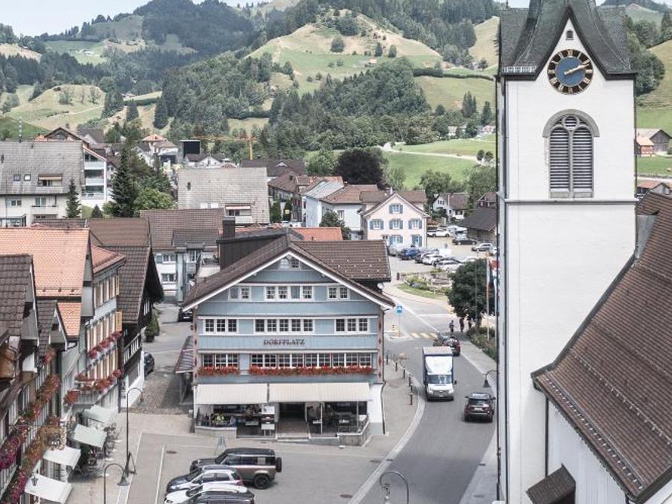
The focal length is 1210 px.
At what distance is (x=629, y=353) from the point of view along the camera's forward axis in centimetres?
3616

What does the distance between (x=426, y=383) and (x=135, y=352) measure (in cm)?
1594

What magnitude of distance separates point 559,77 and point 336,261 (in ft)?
96.4

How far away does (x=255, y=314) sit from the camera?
2217 inches

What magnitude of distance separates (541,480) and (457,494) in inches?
245

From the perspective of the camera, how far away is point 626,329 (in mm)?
37883

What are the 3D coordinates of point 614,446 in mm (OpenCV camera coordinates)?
(7152, 4966, 31714)

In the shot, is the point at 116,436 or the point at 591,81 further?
the point at 116,436

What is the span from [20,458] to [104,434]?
34.8 ft

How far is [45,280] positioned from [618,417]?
940 inches

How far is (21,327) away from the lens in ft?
121

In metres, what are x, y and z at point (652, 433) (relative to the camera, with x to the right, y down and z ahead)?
(7.79, 4.45, 30.34)

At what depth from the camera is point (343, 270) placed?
6653 cm

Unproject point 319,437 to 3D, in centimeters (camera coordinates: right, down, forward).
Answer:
(-79, 864, 5720)

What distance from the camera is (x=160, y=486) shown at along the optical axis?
48.0m

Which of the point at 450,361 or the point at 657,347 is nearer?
the point at 657,347

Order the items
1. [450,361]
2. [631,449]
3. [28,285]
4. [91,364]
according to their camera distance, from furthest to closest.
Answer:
[450,361] > [91,364] > [28,285] > [631,449]

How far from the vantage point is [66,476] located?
45.9m

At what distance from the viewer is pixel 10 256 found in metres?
37.8

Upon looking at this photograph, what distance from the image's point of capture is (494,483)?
48.9 meters

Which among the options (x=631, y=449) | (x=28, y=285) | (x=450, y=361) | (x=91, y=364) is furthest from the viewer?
(x=450, y=361)

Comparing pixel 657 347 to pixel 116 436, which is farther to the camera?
pixel 116 436

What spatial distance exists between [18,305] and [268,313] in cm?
2055
